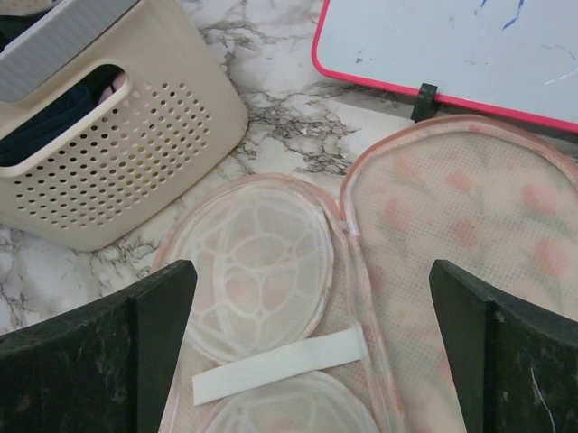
Question: What depth would a depth sensor at the camera report for the white strip at (277, 365)?
Answer: The scene depth at the white strip at (277, 365) is 301 mm.

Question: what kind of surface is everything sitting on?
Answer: It's a white surface with grey marble-style veining.

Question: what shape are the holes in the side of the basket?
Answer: They're small and round.

Question: Based on this photo, what's the distance between the whiteboard at (520, 54) and the white strip at (277, 365)?
Answer: The distance of the whiteboard at (520, 54) from the white strip at (277, 365) is about 300 mm.

Question: Judge whether the spot at pixel (189, 210) lies more than 300 mm away from the camera.
Answer: yes

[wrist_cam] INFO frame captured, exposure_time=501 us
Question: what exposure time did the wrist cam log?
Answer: 501 us

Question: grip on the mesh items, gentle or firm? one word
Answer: Gentle

Question: How long would a straight line from the spot at pixel (189, 210) to the laundry bag at (484, 234) be?
Answer: The spot at pixel (189, 210) and the laundry bag at (484, 234) are 266 mm apart.

